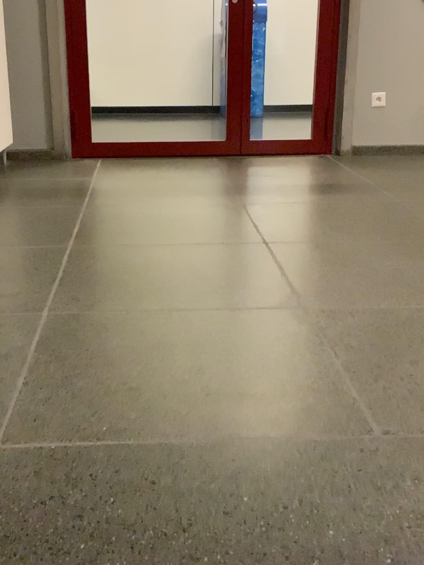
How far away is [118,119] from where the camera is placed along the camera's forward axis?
185 inches

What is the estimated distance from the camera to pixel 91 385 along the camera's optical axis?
159cm

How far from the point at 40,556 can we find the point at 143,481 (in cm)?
23

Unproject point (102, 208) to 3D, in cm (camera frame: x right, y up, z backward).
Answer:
(-49, 33, -319)

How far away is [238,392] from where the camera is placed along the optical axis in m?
1.58

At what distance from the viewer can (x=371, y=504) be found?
1.21 m

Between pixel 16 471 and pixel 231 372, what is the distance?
565 mm

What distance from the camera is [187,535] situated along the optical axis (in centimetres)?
113

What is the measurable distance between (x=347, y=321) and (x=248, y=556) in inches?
38.4

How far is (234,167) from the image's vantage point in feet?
13.9

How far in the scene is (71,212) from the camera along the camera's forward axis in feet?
10.2

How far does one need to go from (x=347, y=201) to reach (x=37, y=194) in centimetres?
146

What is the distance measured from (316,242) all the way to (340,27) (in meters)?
2.20

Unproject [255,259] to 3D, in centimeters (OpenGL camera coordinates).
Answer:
(15, 8, -249)

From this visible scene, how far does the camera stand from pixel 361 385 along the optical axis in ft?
5.31

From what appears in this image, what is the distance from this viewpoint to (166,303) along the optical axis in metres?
2.07

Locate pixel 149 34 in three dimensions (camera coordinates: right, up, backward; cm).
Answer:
(-39, 157, -452)
